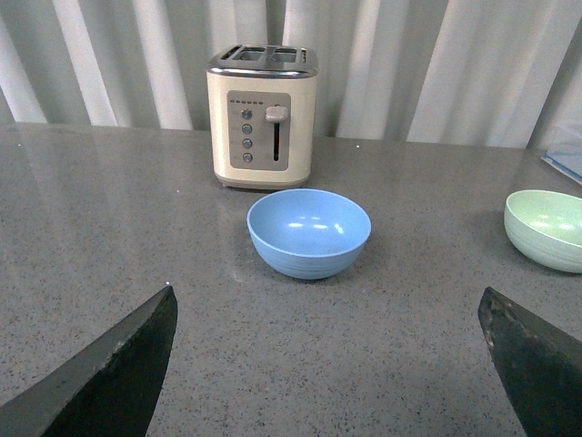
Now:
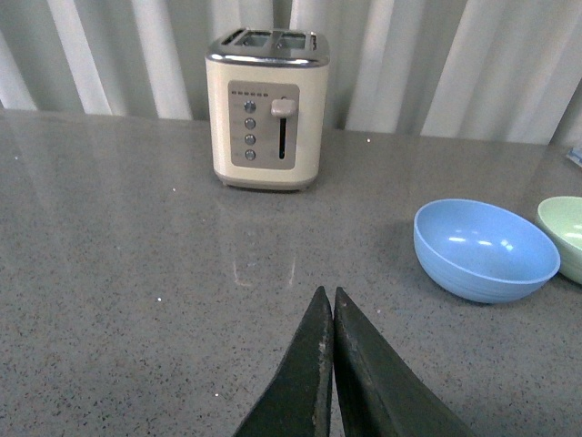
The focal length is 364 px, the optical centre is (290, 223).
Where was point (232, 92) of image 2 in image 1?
[230, 101]
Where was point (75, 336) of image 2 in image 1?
[94, 313]
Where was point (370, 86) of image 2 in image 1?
[358, 96]
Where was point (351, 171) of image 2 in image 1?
[341, 173]
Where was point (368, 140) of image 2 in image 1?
[357, 146]
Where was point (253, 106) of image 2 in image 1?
[249, 113]
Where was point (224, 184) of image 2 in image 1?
[223, 185]
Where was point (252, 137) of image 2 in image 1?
[249, 141]
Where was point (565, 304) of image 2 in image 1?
[530, 283]
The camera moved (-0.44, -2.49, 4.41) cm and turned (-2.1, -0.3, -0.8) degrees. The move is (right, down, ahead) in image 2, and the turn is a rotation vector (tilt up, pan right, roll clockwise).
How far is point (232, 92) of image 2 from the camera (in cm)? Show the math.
Match in image 1: (230, 101)
Lens distortion: small
Without the rotation = (230, 101) rotated by (2.1, 0.3, 0.8) degrees = (233, 85)
Parallax in y = 85 - 92 = -7 px, too small to triangulate
Depth ≈ 43.1 cm
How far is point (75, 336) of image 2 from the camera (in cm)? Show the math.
Match in image 1: (94, 313)
Lens distortion: small
Without the rotation = (94, 313) rotated by (2.1, 0.3, 0.8) degrees = (97, 296)
Parallax in y = 296 - 336 = -40 px
Pixels from centre = 296 - 223 = 73 px
Depth = (focal length · move down - pixels from centre · move ahead) / parallax = (364 · (-2.49) - 73 · 4.41) / (-40) = (-906.36 - 321.93) / (-40) = -1228.29 / (-40) = 30.7 cm
